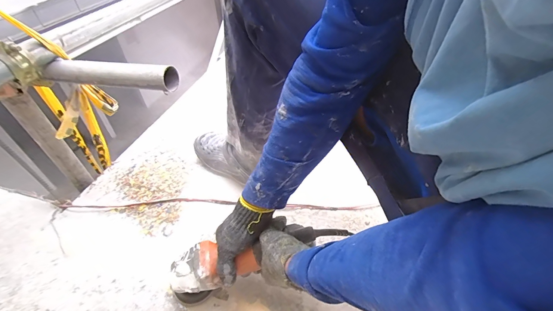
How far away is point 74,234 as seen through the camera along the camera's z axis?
2.128 feet

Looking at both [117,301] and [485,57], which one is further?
[117,301]

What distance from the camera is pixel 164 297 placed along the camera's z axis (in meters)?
0.54

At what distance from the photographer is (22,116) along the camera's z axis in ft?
1.97

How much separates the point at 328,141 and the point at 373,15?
0.16 m

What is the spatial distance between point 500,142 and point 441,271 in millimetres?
101

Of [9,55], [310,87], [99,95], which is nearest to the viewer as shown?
[310,87]

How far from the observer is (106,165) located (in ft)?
2.78

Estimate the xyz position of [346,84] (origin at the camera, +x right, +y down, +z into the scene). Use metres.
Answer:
(0.082, -0.083, 0.324)

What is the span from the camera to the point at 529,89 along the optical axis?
128mm

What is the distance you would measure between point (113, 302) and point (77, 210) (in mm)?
286

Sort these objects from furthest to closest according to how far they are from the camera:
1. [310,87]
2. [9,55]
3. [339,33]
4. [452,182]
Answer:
1. [9,55]
2. [310,87]
3. [339,33]
4. [452,182]

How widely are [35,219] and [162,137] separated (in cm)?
37.8

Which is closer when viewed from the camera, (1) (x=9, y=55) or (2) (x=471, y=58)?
(2) (x=471, y=58)

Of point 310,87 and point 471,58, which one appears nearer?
point 471,58

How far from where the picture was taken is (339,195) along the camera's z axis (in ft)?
2.50

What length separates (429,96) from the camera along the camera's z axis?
0.21m

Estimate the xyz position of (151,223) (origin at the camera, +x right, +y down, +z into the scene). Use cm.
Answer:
(-29.9, 16.3, 66.3)

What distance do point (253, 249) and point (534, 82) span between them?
16.67 inches

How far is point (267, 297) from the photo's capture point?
52.9 centimetres

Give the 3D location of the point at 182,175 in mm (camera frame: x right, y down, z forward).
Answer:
(-263, 55, 776)

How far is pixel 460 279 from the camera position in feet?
0.60

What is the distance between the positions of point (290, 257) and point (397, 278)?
0.19 meters
